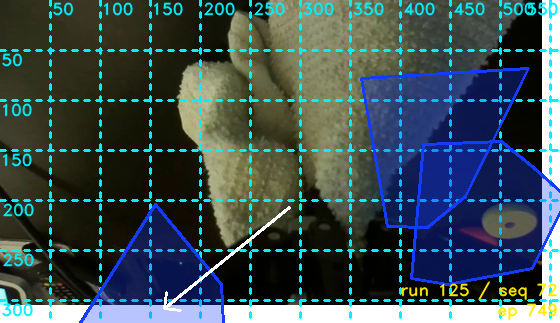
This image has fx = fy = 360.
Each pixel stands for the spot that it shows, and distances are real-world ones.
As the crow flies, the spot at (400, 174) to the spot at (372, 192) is 165 millimeters.
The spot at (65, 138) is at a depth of 323 millimeters.
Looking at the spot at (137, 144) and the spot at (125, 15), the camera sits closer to the spot at (125, 15).
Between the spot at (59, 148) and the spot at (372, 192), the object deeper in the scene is the spot at (59, 148).
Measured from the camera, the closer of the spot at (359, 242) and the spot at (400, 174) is the spot at (359, 242).
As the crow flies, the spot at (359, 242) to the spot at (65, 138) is 292 millimeters.
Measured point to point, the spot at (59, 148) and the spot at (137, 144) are 83 millimeters apart.
